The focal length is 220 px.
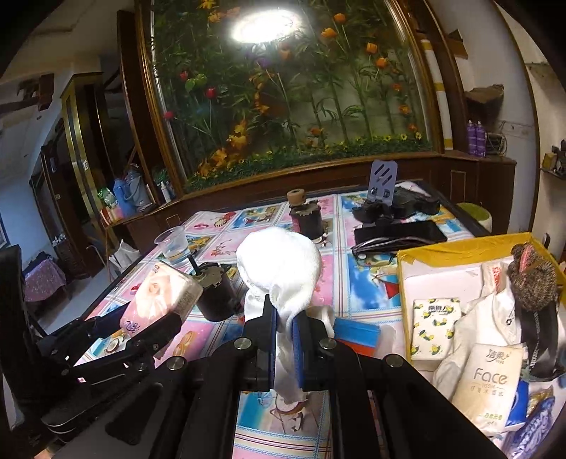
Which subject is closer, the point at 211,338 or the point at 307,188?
the point at 211,338

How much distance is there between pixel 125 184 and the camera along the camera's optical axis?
1447 millimetres

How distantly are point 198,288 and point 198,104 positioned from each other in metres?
1.501

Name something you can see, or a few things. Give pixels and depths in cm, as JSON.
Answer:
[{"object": "pink pack", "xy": [159, 300], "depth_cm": 15.5}, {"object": "black motor", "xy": [216, 296], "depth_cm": 25.9}, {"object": "yellow box", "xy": [460, 252], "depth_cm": 20.8}, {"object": "white cloth", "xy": [279, 261], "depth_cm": 11.6}]

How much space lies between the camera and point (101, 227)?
1.757 m

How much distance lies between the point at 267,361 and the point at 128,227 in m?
1.988

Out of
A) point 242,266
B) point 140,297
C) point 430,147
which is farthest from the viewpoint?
point 430,147

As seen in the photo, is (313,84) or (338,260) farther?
(313,84)

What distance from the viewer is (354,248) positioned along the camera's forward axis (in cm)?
30.7

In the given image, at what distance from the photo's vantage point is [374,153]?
113.4 cm

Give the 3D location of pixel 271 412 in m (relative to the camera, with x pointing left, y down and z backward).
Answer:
(0.007, 0.151, -0.151)

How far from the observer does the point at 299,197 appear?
0.388 meters

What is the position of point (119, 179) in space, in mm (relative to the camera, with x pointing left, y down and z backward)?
(1426, -579, -1486)

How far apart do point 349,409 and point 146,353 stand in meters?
0.127

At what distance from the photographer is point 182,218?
155.2 centimetres

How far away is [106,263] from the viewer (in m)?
1.775

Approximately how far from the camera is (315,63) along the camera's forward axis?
0.951m

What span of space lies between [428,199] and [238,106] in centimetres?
125.0
